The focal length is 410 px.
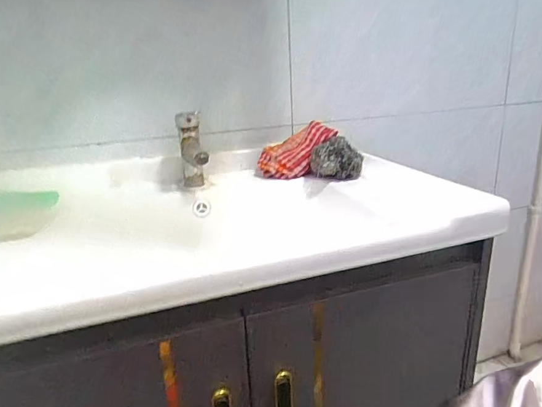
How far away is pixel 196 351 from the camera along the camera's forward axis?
452 mm

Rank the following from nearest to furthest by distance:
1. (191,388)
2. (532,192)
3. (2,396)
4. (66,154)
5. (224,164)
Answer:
(2,396)
(191,388)
(66,154)
(224,164)
(532,192)

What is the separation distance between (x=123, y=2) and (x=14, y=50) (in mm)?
224

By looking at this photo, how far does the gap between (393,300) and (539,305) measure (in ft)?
3.64

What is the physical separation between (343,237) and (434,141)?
0.52 metres

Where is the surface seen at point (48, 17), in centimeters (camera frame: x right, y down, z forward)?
(-42.6, -35.7, 78.3)

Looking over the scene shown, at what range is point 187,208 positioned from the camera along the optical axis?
0.72m

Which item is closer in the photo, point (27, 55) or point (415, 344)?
point (415, 344)

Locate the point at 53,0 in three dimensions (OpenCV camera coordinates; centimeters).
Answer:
(-40.3, -37.6, 75.5)

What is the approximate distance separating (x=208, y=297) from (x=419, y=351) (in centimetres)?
32.5

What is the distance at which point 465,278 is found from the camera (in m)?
0.53

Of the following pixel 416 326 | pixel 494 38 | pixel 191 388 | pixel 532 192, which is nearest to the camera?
pixel 191 388

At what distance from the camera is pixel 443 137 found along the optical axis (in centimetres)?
110.0

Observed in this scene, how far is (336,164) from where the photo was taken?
74.2cm

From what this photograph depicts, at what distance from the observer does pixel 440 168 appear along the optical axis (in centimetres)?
116.2

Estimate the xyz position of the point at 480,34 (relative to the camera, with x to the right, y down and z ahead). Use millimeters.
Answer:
(506, -406, 964)

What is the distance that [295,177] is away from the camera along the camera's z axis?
0.79 metres

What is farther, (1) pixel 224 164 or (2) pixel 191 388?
(1) pixel 224 164

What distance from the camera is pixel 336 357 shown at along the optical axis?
0.54 metres

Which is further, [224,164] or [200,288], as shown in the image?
[224,164]

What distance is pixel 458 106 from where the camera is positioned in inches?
41.00

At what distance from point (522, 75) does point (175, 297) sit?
1093mm

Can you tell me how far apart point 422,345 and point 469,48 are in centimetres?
75.1
